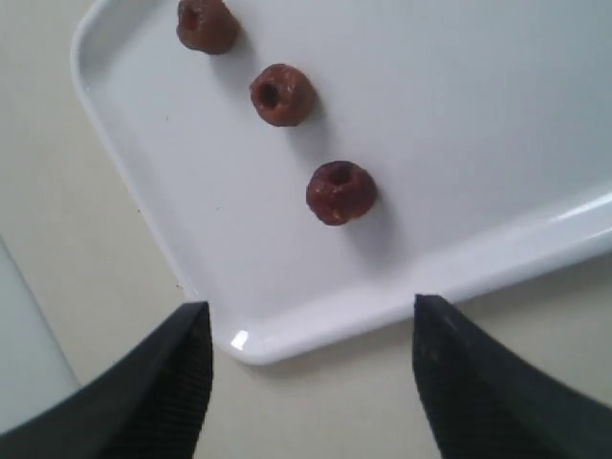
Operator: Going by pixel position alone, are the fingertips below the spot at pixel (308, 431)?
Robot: No.
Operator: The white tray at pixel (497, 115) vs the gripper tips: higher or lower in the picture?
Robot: The white tray at pixel (497, 115) is higher in the picture.
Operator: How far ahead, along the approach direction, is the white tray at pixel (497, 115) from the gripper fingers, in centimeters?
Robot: Looks like 6.4cm.
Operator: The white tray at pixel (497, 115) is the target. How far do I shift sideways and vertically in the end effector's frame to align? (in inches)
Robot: Move the gripper 2.6in right and 1.7in up.
